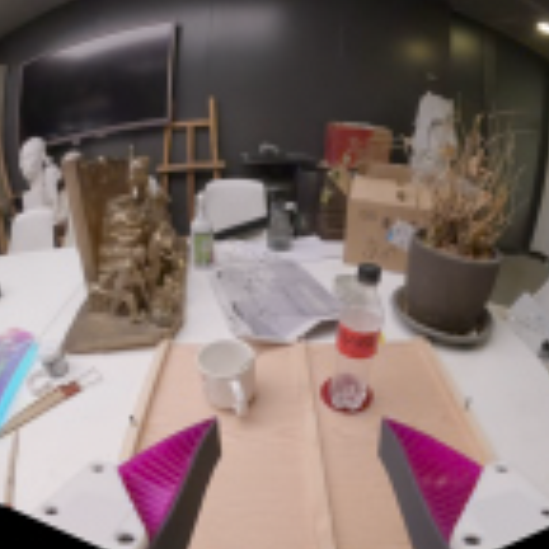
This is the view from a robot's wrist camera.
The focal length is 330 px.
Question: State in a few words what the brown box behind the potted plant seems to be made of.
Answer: Corrugated cardboard

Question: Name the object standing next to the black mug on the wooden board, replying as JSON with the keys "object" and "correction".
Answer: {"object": "bottle", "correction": "The mug is white, not black."}

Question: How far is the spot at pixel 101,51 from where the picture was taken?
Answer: 6.1 ft

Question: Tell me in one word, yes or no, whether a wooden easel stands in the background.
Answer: Yes

